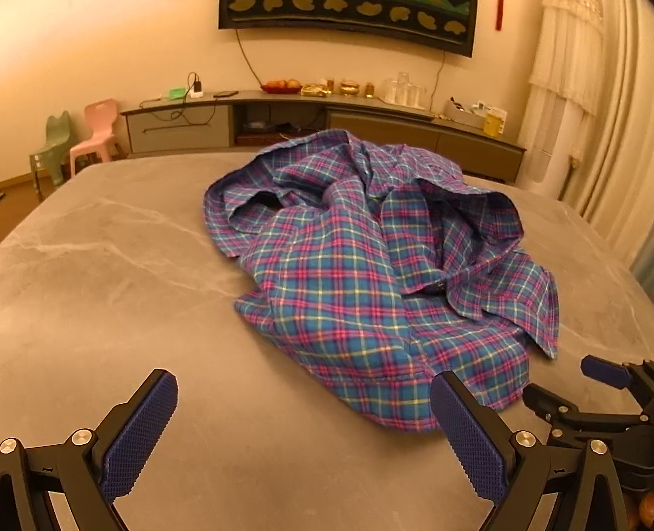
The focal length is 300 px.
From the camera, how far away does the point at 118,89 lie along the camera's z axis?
1539 millimetres

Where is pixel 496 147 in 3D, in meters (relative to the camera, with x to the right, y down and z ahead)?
(1.022, -0.717, 1.536)

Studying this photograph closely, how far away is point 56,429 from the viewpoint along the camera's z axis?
16.6 cm

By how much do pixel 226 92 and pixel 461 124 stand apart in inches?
58.91

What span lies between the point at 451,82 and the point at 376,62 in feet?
1.587

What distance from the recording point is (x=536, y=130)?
138.8 centimetres

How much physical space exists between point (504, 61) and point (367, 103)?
3.359ft

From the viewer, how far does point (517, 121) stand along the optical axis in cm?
161.3

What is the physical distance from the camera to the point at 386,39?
4.921 ft

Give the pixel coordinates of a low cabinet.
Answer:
(330,120)

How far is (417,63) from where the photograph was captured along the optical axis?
1.568 m

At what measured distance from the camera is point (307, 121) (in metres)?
1.773

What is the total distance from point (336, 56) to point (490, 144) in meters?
1.071

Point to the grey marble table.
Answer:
(108, 303)

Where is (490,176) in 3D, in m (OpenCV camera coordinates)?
(1.012, -0.558, 1.640)

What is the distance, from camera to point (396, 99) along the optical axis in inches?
64.71
